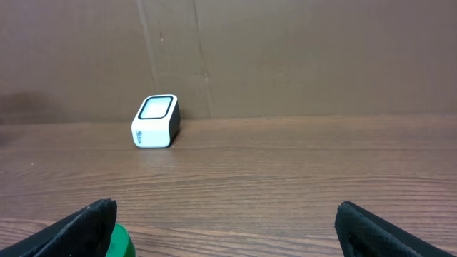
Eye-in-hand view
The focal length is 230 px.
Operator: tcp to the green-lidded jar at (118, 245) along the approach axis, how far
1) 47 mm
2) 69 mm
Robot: 2
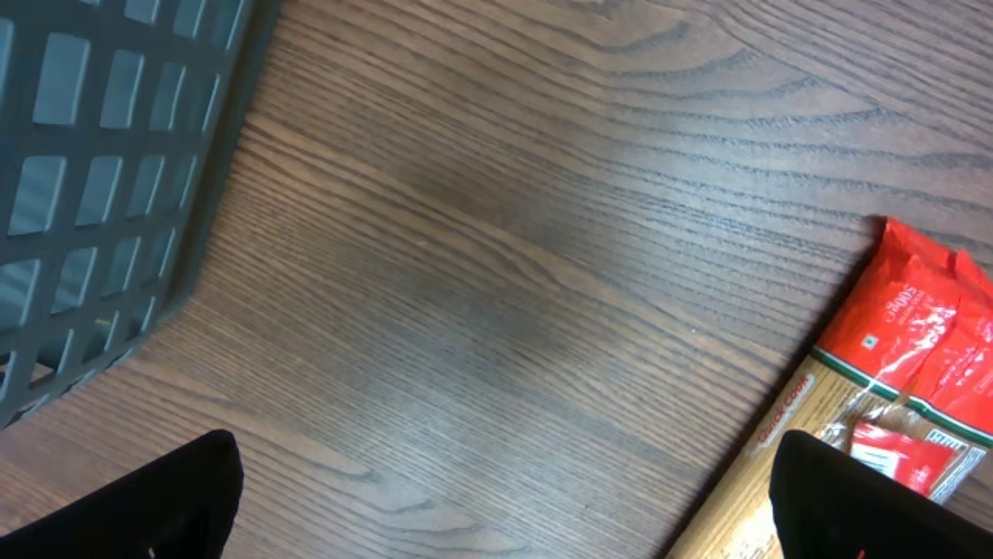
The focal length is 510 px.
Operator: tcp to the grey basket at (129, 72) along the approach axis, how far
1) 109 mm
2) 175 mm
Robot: 1
